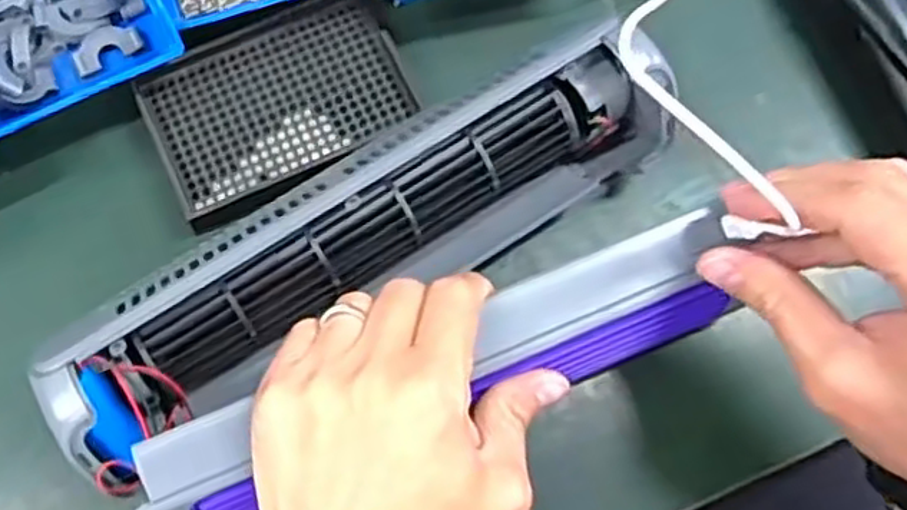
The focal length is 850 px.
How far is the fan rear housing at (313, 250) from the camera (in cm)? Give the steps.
Opposite edges: (51, 434), (624, 74)
Actual size ≈ 31.1 cm
Size in pixels = √((624 - 51)² + (434 - 74)²) = 677 px
Depth = focal length · actual size / size in pixels = 850 · 31.1 / 677 = 39.0 cm
